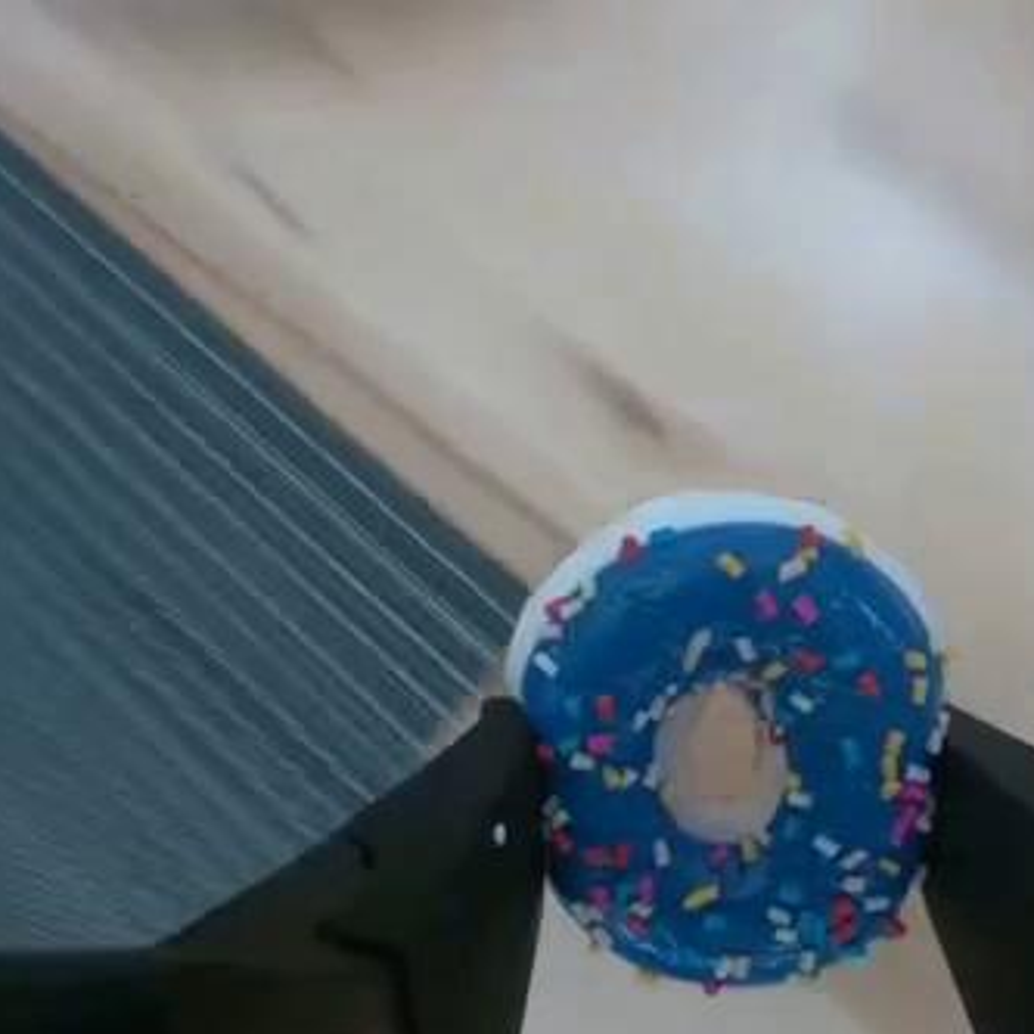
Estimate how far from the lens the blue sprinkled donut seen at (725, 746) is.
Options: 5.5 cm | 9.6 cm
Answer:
9.6 cm
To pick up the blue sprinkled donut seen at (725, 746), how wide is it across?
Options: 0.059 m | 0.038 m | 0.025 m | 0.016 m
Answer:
0.038 m
